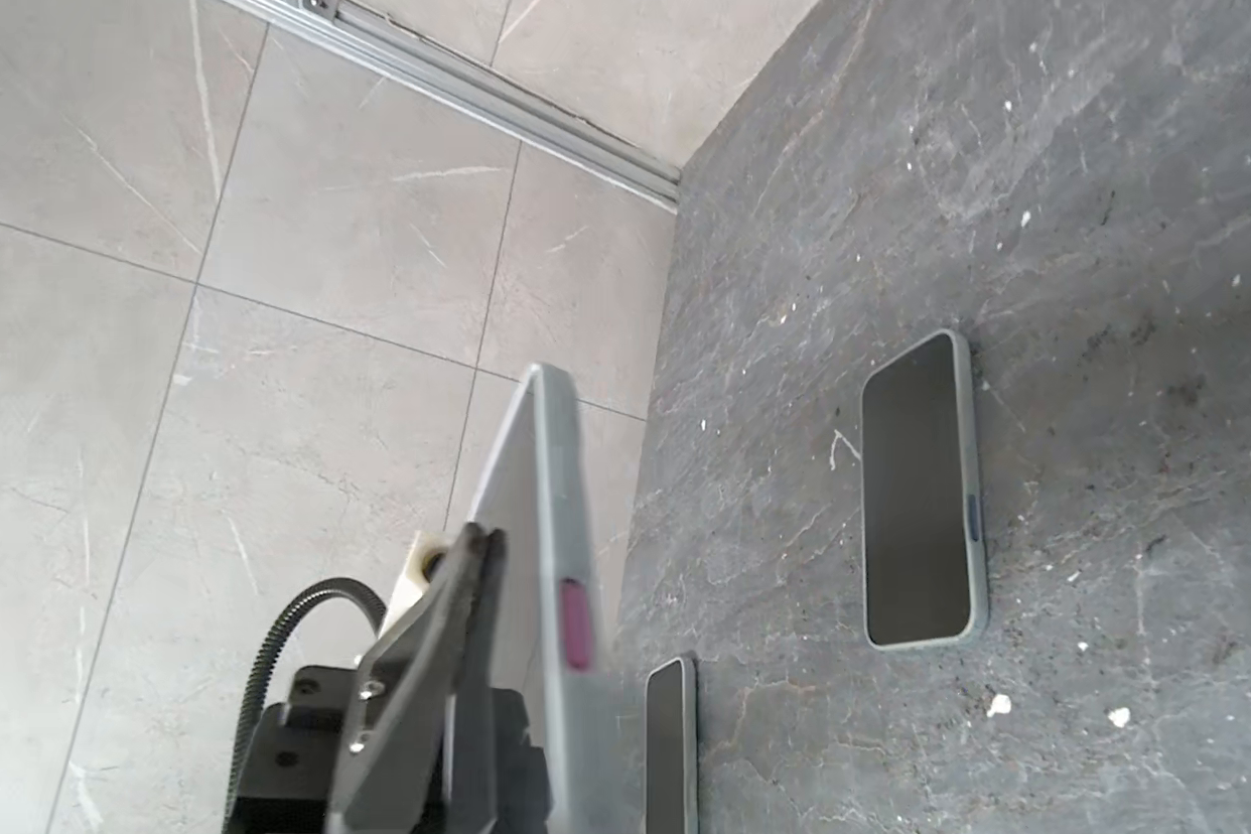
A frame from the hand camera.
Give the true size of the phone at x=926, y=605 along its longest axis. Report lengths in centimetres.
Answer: 14.9
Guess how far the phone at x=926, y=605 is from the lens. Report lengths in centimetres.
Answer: 32.3
